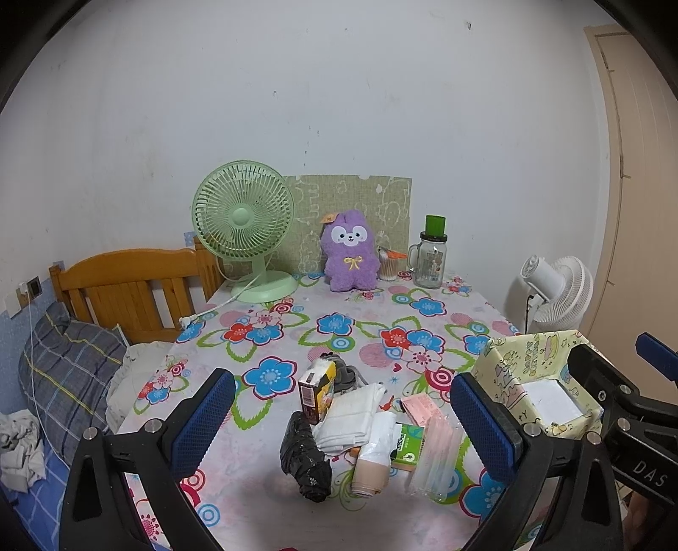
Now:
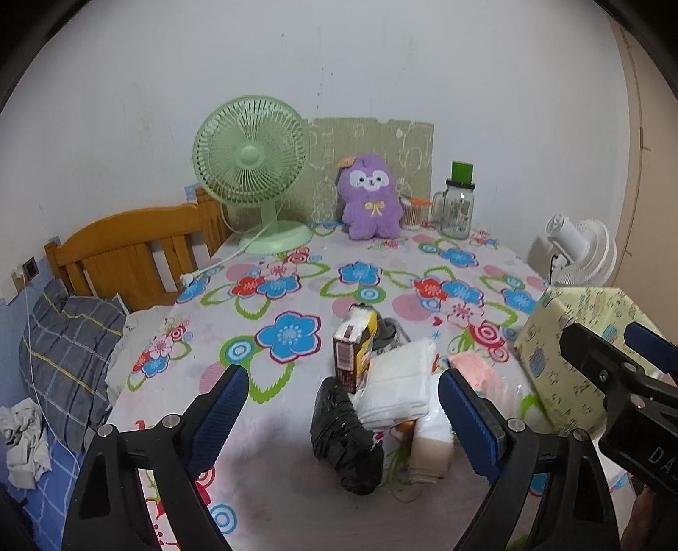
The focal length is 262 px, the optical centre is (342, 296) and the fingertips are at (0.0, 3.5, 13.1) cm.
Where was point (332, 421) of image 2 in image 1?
[293, 443]
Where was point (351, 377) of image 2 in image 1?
[314, 412]
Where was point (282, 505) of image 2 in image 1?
[256, 507]
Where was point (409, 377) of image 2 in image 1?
[357, 414]
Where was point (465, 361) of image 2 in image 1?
[414, 402]
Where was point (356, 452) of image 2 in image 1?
[309, 466]
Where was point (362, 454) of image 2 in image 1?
[313, 467]
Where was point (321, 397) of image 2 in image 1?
[289, 426]
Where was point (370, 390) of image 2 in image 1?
[327, 423]
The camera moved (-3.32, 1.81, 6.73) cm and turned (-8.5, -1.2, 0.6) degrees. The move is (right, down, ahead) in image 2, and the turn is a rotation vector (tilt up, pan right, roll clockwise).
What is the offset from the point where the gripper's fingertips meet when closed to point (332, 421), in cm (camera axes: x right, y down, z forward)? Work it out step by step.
Match in image 1: (293, 443)
Lens distortion: too large to triangulate
Estimated depth ≈ 17.9 cm
Right of the camera ≈ -0.7 cm
Down from the camera ≈ 9.3 cm
Offset = (right, down, depth) - fingertips = (-0.7, 9.3, 17.9) - (0.0, 3.5, 13.1) = (-0.7, 5.8, 4.8) cm
Between the fingers? no
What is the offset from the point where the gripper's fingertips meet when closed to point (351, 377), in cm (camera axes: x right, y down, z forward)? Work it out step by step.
Match in image 1: (314, 412)
Lens distortion: too large to triangulate
Estimated depth ≈ 23.4 cm
Right of the camera ≈ 0.9 cm
Down from the camera ≈ 7.6 cm
Offset = (right, down, depth) - fingertips = (0.9, 7.6, 23.4) - (0.0, 3.5, 13.1) = (0.9, 4.1, 10.3) cm
Between the fingers? no
